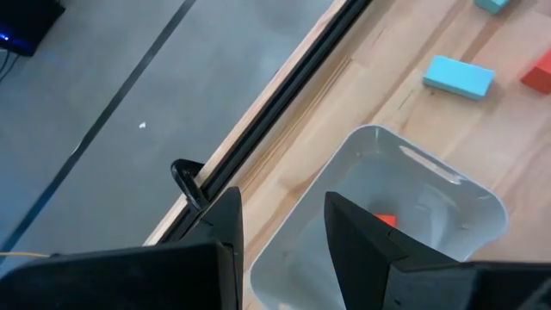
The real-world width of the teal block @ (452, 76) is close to 0.033 m.
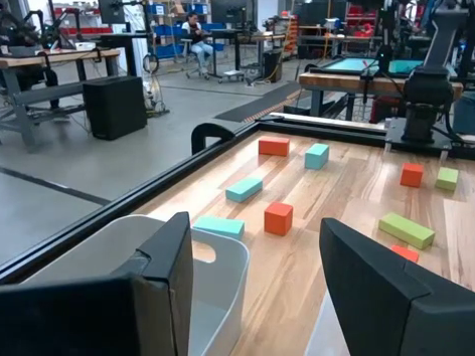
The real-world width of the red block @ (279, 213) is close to 0.033 m.
